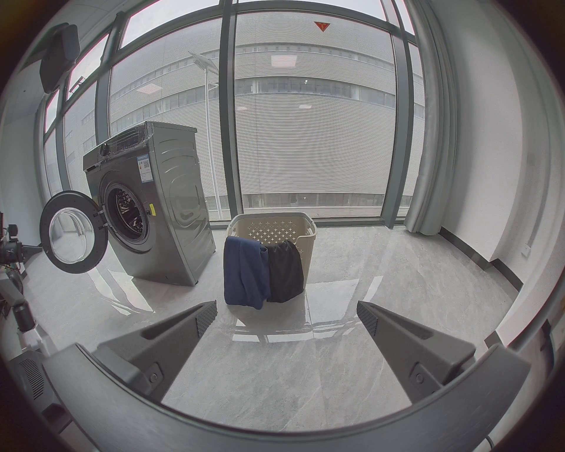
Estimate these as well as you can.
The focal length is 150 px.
depth reading for the basket at 274,230: 33 inches
the surface at 228,149 depth: 40 inches
shallower of the surface at 392,224 and the surface at 267,129: the surface at 267,129
the surface at 370,234 depth estimate: 51 inches
depth of the surface at 319,291: 30 inches
camera depth of the surface at 177,234: 25 inches
